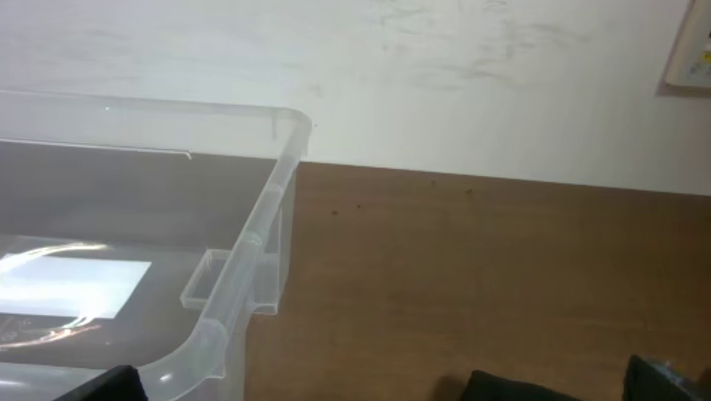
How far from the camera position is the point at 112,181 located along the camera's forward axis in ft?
1.30

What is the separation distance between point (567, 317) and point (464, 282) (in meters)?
0.09

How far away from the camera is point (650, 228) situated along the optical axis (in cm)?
52.5

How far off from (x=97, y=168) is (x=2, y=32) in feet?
1.13

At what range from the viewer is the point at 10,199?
407 millimetres

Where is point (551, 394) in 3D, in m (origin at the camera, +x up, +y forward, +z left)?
(-0.108, 0.251, -0.109)

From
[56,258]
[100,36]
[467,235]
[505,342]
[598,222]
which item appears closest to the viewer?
[505,342]

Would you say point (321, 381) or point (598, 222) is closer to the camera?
point (321, 381)

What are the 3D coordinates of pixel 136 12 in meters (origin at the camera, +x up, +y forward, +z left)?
(0.225, 0.567, 0.262)

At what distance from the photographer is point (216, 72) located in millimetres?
594

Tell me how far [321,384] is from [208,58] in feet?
1.45

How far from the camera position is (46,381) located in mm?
161

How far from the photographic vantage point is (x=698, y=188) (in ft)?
2.02

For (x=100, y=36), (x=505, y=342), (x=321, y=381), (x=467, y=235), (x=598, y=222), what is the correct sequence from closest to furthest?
(x=321, y=381) → (x=505, y=342) → (x=467, y=235) → (x=598, y=222) → (x=100, y=36)

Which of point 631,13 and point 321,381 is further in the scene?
point 631,13

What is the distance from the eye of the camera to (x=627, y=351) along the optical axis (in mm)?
345

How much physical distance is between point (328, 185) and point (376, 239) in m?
0.13

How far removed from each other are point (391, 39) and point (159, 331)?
16.24 inches

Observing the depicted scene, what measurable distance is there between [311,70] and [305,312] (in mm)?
334

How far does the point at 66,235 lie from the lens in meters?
0.42

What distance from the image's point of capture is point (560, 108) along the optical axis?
1.917 feet

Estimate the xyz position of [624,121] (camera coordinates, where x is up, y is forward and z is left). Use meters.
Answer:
(0.101, 0.584, -0.343)

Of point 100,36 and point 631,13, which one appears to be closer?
point 631,13
